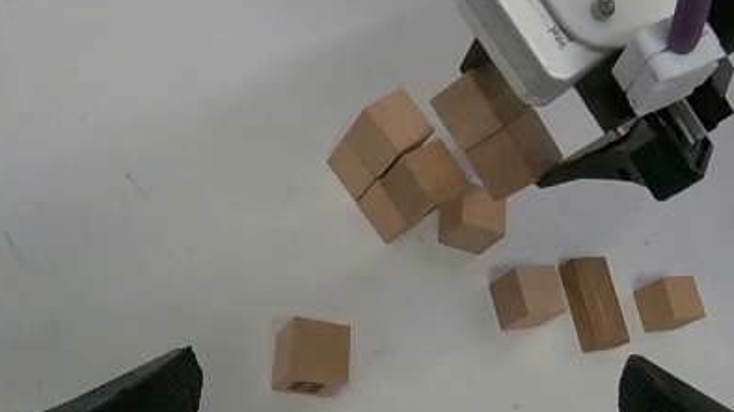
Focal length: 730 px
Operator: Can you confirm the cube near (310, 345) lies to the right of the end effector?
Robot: no
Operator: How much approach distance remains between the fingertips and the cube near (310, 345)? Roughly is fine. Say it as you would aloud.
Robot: twelve centimetres
